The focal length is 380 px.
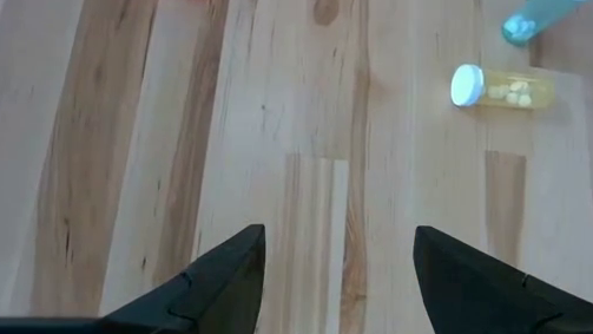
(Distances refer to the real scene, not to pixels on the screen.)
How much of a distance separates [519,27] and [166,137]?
24.8 centimetres

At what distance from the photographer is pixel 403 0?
27.1 centimetres

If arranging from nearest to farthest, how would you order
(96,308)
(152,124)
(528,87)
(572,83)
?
(96,308)
(152,124)
(528,87)
(572,83)

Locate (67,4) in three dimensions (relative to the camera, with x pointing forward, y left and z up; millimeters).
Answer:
(240, 139, 99)

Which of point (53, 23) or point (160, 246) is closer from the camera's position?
point (160, 246)

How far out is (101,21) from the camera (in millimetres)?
240

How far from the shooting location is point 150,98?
0.231 m

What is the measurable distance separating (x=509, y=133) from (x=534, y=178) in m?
0.034

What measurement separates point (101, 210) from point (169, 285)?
165 mm

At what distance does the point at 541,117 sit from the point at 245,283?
0.865 ft

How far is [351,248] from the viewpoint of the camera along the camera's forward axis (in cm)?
22.3

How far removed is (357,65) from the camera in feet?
0.831

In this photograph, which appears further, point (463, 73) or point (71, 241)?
point (463, 73)

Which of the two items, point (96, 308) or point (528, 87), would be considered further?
point (528, 87)

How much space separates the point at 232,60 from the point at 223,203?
3.56 inches

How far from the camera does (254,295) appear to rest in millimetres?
90

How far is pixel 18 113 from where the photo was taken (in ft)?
0.721

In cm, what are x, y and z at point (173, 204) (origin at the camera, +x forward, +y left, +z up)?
(21.7, 6.9, -2.1)

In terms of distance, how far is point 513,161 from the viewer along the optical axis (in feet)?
0.821

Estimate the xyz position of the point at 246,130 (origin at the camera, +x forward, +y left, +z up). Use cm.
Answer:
(23.3, 3.0, 2.2)

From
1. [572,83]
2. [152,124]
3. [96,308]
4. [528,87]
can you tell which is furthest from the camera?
[572,83]

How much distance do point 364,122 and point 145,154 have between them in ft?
0.438

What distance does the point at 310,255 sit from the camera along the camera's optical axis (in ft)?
0.718
